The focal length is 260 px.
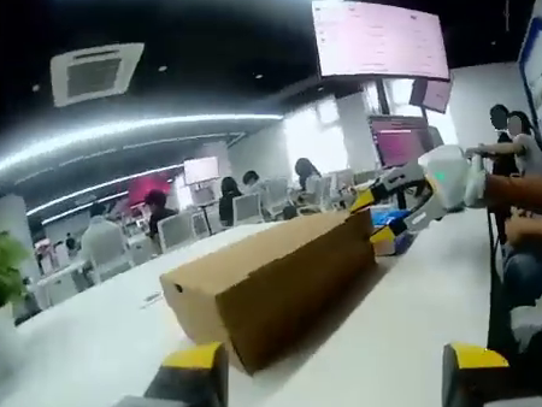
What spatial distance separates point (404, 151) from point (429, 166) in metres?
0.715

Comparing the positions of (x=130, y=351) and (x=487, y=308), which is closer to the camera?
(x=487, y=308)

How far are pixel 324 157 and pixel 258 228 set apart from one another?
3800mm

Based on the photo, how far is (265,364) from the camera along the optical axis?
21.1 cm

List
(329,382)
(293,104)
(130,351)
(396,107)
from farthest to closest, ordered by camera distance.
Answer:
1. (293,104)
2. (396,107)
3. (130,351)
4. (329,382)

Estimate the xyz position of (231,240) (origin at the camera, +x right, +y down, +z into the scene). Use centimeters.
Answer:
(-15.2, 13.6, 95.8)

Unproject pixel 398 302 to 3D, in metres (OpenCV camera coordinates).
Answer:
(0.143, 0.113, 0.247)

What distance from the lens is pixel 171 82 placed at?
2881 millimetres

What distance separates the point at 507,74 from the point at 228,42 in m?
3.801

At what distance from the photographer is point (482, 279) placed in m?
0.218

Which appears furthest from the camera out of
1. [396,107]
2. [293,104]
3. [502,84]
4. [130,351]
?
[293,104]

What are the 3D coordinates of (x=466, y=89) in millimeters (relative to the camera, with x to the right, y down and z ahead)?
(2702, -1846, 2635)

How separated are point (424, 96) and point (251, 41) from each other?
7.185 feet

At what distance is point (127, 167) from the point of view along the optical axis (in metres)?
4.470

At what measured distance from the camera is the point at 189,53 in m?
2.454

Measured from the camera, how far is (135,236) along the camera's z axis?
114.27 inches

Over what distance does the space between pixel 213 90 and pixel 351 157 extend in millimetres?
2612

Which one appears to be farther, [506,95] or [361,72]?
[506,95]

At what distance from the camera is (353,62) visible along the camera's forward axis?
31.62 inches

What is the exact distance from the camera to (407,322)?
0.676 feet

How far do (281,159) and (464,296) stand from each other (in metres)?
5.085

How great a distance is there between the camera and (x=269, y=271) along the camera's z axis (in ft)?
0.772
